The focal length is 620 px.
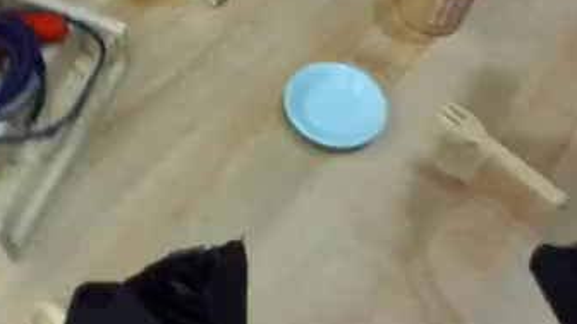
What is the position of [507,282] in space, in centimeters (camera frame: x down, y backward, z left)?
(8.3, -43.5, -15.0)

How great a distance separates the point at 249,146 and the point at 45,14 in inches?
6.69

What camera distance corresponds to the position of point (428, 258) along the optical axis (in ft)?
1.432

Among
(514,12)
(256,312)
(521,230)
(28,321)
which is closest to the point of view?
(28,321)

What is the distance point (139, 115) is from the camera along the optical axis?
465 mm

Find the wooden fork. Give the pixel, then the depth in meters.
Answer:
(512,163), 0.492 meters

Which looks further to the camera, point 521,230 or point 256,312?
point 521,230

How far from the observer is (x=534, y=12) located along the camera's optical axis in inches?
23.22

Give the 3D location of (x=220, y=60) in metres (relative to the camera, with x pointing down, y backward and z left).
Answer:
(-0.080, -0.506, 0.055)

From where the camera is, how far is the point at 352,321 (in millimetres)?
402

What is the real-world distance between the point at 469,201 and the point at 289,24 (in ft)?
0.683

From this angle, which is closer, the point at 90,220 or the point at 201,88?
the point at 90,220

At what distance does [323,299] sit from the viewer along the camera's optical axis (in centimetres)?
40.7

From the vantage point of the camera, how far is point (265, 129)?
476mm

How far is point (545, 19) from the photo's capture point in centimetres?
58.7

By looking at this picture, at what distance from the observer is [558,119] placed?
52.6 centimetres

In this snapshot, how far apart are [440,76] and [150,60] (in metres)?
0.237

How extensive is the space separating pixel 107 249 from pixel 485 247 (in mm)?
262
